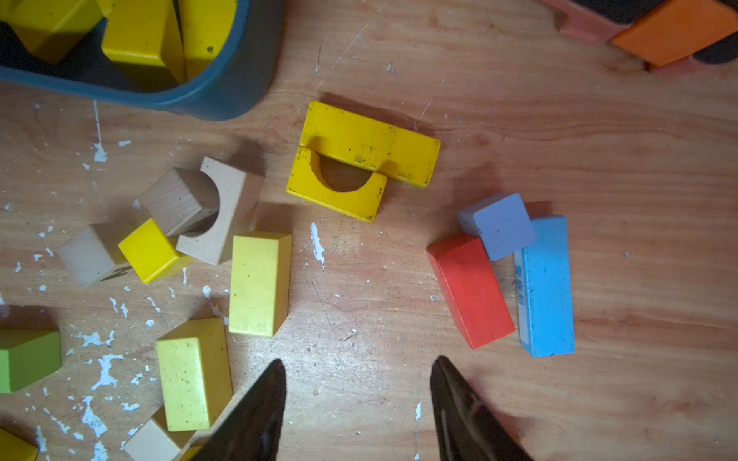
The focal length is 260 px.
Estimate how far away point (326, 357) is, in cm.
19.5
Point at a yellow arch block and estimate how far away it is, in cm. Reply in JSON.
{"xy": [357, 204], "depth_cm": 15.9}
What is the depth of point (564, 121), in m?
0.178
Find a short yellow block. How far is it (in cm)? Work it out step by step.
Location: (157, 261)
Endpoints: (134, 270), (174, 237)
Apparent size = √((174 - 134)² + (270 - 237)²) = 52 px
True size ≈ 3.2 cm
Distance from the camera = focal length · true size / apparent size = 260 · 3.2 / 52 = 16.0 cm
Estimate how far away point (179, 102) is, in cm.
12.4
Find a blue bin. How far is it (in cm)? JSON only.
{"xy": [226, 90], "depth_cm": 13.9}
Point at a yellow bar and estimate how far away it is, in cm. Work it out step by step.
Location: (365, 143)
Endpoints: (304, 124), (435, 165)
Apparent size = √((435 - 304)² + (165 - 124)²) = 137 px
True size ≈ 9.0 cm
Distance from the camera = focal length · true size / apparent size = 260 · 9.0 / 137 = 17.1 cm
